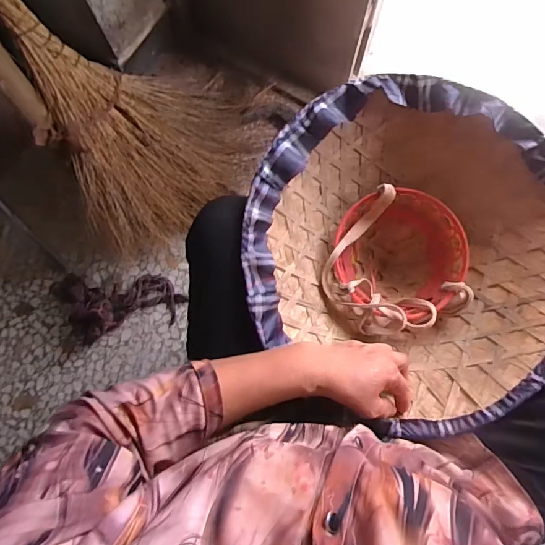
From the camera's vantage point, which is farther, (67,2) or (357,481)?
(67,2)

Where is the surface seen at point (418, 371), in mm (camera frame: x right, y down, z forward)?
(188, 126, 524)

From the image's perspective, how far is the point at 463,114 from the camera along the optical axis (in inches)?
20.38

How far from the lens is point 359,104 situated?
0.51m

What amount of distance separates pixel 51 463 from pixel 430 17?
6.605ft

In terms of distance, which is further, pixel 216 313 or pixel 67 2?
pixel 67 2

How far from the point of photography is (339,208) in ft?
1.95

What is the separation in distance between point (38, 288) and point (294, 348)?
0.73 meters

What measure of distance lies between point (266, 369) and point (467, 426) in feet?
0.80

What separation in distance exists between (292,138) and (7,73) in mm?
497

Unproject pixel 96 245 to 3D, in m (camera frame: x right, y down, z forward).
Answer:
(-0.368, -0.059, 0.887)

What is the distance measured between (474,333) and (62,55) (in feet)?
2.65

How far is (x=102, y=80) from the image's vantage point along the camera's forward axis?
79.6 cm

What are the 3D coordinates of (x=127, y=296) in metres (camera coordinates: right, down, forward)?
(-0.310, 0.049, 0.911)

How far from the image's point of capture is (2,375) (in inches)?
34.80

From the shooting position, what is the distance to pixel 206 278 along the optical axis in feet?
1.77

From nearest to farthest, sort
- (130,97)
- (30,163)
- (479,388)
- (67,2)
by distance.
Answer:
(479,388) → (130,97) → (67,2) → (30,163)

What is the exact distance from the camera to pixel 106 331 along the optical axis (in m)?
0.89

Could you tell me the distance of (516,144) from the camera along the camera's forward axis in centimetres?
49.7

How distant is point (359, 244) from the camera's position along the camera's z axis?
0.62 meters

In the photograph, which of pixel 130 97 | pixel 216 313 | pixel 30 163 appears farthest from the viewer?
pixel 30 163

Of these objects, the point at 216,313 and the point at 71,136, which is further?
the point at 71,136

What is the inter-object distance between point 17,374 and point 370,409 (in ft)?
2.55
